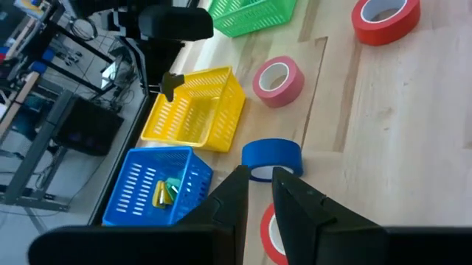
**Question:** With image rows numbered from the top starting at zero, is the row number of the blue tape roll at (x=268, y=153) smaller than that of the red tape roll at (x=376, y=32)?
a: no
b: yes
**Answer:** a

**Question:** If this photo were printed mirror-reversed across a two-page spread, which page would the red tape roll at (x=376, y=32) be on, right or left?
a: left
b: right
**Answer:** a

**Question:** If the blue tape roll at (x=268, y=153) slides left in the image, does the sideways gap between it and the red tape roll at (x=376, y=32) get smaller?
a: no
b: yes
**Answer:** a

